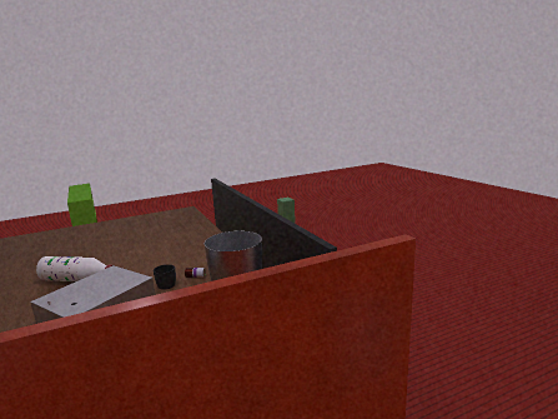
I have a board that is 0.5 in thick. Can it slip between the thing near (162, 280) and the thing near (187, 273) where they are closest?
yes
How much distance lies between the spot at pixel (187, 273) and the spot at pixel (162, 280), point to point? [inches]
3.0
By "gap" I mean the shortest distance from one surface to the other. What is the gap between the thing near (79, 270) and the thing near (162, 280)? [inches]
5.0
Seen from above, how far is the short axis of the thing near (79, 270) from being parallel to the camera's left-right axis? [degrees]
80
